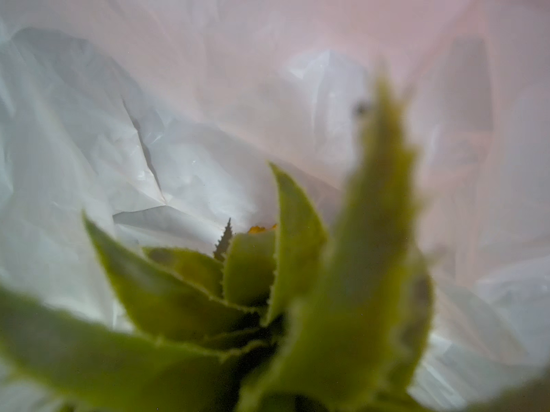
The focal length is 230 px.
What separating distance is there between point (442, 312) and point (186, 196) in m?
0.265

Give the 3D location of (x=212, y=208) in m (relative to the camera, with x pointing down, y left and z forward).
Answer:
(0.003, 0.064, 0.234)

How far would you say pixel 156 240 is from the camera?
0.230 metres

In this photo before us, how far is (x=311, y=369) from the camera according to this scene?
0.062m

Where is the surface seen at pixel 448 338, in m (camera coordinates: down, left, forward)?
(0.112, -0.157, 0.214)

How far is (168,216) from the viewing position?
0.765ft

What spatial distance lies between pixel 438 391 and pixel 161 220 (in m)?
0.299

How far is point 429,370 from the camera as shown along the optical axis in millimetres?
210

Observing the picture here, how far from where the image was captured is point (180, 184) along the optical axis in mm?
236

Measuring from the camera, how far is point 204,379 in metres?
0.057

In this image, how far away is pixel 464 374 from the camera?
209mm

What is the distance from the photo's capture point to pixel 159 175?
236 millimetres

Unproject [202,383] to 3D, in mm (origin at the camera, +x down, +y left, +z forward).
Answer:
(42, 18, 57)

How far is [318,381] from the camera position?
65mm
